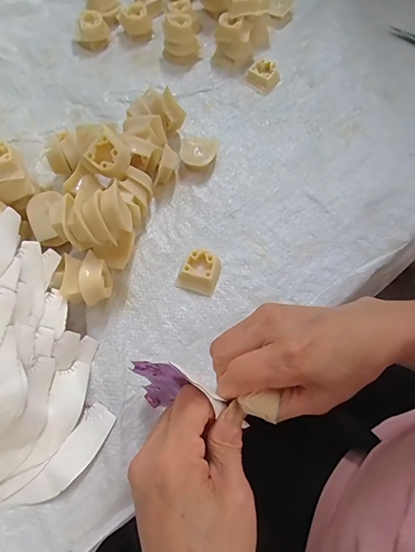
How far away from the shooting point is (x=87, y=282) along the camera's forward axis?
0.33m

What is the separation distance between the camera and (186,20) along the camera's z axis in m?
0.47

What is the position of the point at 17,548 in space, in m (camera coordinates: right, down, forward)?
(-0.144, 0.207, 0.290)

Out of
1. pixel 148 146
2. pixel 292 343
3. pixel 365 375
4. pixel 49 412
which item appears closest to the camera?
pixel 292 343

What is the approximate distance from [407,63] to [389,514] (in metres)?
0.52

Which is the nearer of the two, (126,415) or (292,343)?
(292,343)

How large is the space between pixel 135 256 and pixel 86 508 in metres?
0.22

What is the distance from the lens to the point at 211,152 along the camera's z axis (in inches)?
17.39

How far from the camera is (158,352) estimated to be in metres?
0.35

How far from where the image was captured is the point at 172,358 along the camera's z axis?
0.35 metres

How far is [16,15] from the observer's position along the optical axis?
1.722 ft

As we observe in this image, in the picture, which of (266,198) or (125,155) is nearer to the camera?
(125,155)

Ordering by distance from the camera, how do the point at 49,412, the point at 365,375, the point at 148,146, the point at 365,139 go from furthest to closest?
the point at 365,139 → the point at 148,146 → the point at 49,412 → the point at 365,375

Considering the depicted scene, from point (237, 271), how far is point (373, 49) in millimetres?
363

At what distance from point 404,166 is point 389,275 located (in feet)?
0.42

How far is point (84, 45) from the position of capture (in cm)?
51.4

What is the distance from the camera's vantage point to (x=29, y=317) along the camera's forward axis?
0.32 metres

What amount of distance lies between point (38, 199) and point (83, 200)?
6.7 centimetres

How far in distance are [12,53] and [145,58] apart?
17.9 cm

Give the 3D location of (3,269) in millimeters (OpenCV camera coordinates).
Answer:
(-159, -5, 298)

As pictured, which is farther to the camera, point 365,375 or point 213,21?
point 213,21

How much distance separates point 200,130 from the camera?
462mm

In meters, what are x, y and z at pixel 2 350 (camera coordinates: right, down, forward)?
(-0.156, 0.057, 0.291)
